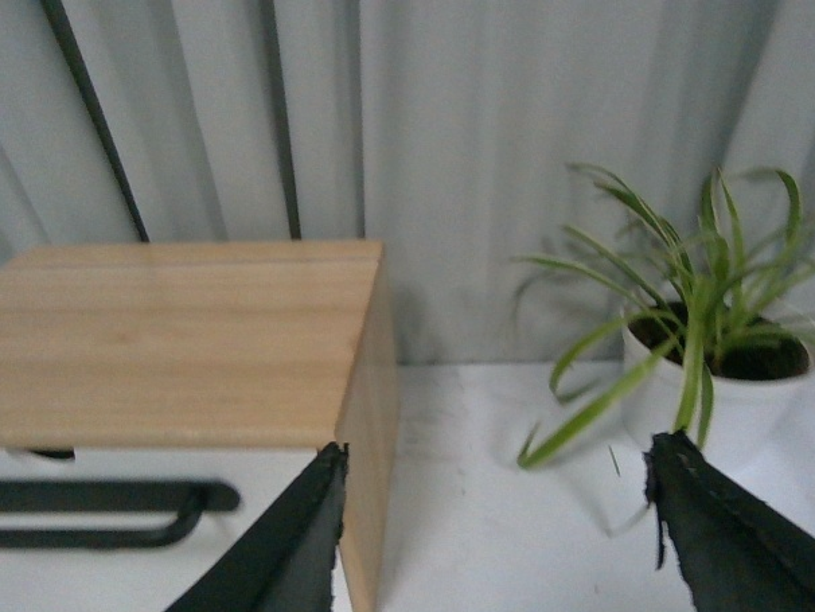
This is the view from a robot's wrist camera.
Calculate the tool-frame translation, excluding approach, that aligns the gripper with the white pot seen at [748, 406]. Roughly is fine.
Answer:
It's 26 centimeters right and 21 centimeters down.
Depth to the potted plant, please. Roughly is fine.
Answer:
That's 47 centimeters.
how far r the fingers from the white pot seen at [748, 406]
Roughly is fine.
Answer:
Estimated at 44 centimeters.
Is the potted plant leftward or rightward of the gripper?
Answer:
Right.
